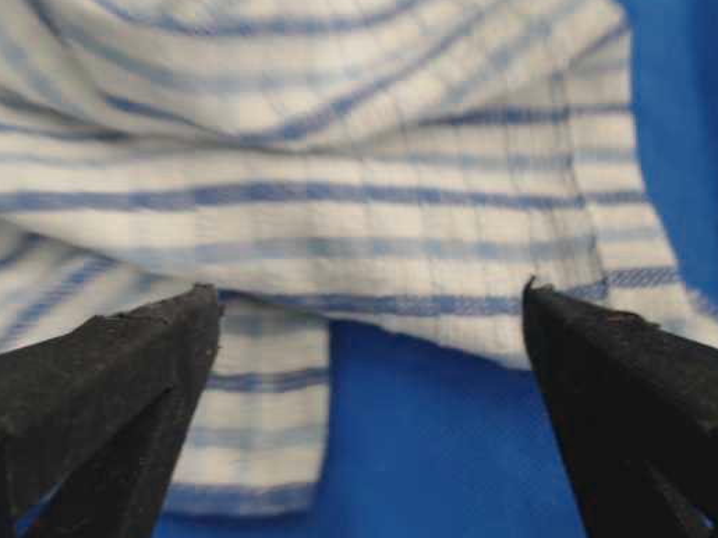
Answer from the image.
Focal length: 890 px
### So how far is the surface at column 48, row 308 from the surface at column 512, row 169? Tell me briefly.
Roughly 12.5 cm in a straight line.

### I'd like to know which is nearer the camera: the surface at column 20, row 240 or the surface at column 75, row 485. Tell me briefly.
The surface at column 75, row 485, I think.

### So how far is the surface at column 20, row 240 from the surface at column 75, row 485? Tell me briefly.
9.8 cm or so.

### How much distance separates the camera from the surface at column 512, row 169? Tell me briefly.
24.1 cm from the camera.

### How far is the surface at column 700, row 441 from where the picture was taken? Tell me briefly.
Looks like 9.1 cm.

